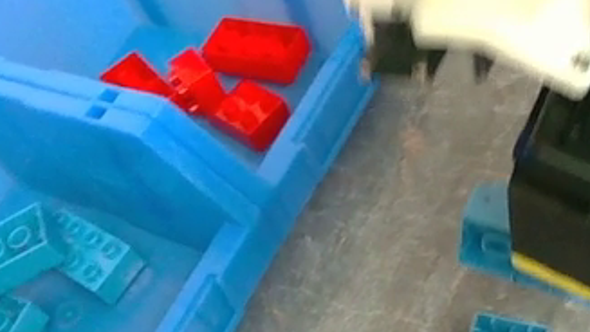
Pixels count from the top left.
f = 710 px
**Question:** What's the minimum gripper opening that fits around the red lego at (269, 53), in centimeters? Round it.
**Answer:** 4

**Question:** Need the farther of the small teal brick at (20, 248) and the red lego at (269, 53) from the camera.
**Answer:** red lego

